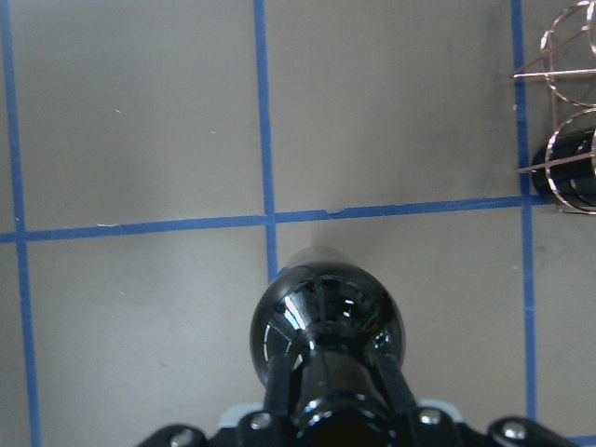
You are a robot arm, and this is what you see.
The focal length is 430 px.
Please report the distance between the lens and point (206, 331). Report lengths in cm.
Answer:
approx. 41.9 centimeters
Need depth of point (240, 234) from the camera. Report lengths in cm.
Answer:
approx. 41.5 centimeters
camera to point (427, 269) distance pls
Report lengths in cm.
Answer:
approx. 41.6 centimeters
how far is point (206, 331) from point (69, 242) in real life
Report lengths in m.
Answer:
approx. 0.159 meters
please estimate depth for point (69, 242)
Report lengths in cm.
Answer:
approx. 41.7 centimeters
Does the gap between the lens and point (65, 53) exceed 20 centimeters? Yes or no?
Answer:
yes
